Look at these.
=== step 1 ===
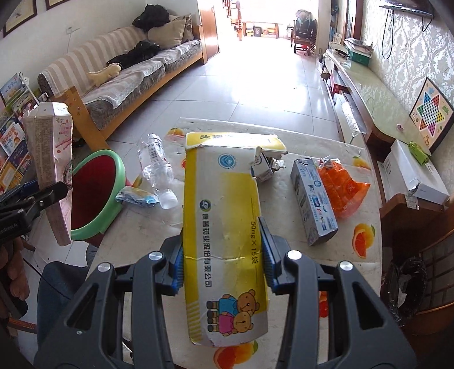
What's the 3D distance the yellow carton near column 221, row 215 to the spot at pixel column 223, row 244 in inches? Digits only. 0.6
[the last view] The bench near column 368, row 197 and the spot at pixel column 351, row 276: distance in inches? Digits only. 13.5
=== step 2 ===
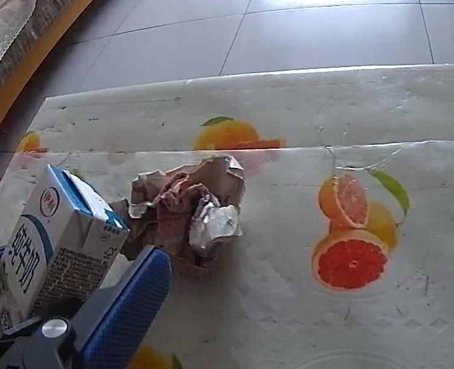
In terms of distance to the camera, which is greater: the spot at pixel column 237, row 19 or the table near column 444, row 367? spot at pixel column 237, row 19
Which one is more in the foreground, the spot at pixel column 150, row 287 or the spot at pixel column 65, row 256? spot at pixel column 150, row 287
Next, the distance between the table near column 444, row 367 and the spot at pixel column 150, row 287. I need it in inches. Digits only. 5.8
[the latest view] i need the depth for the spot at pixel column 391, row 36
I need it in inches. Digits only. 35.9
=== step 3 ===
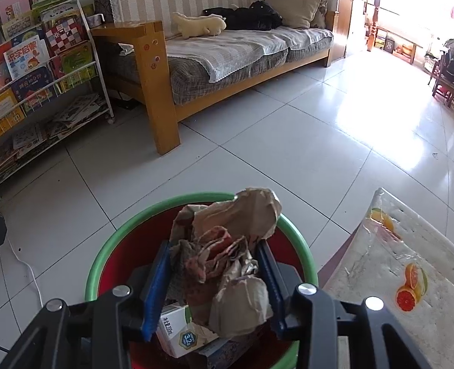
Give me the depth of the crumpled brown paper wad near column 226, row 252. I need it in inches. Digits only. 3.7
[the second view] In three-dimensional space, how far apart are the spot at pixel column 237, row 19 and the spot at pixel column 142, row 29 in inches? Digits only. 16.3
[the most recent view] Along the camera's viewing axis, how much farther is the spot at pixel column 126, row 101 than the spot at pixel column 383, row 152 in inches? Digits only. 7.8
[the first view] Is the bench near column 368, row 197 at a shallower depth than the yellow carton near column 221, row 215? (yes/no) No.
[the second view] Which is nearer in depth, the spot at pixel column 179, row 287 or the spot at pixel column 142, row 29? spot at pixel column 179, row 287
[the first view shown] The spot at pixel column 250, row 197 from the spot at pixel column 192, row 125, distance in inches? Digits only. 16.3
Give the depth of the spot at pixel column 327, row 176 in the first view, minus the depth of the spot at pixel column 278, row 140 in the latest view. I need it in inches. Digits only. -33.3
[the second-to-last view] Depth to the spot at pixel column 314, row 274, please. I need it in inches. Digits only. 7.9
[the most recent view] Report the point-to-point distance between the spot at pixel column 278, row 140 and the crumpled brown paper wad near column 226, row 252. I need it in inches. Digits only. 42.7
